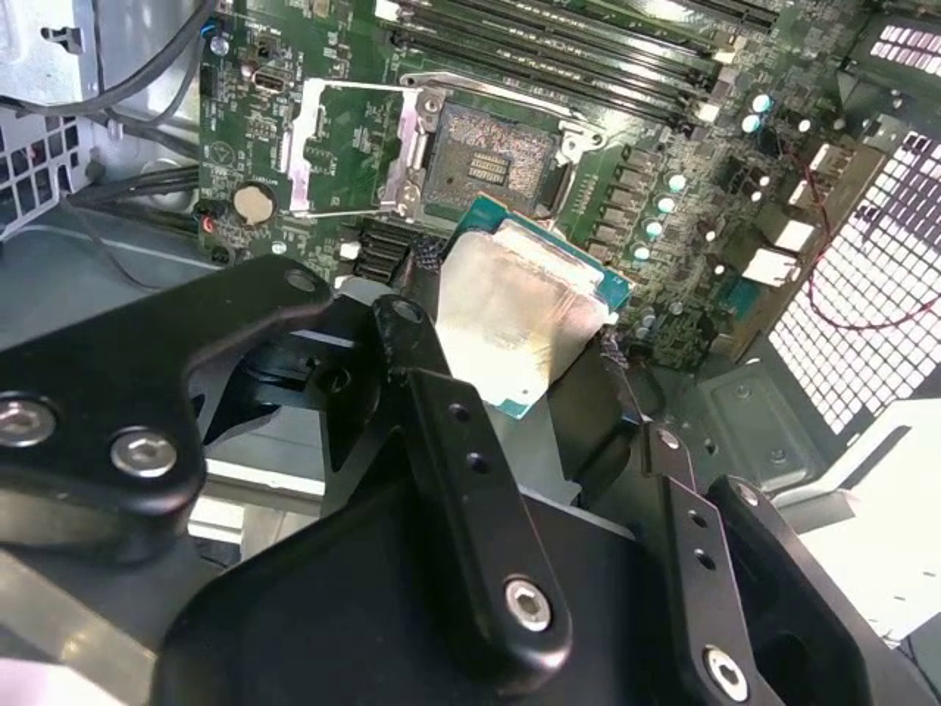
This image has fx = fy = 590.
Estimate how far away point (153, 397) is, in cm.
6.8
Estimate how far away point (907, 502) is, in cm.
24.3
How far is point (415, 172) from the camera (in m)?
0.292
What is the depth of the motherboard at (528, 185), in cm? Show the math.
True size ≈ 30.4 cm
Edges: (200, 185), (804, 185)
Apparent size = 804 − 200 = 604 px
Distance from the camera = focal length × true size / apparent size = 590 × 30.4 / 604 = 29.7 cm
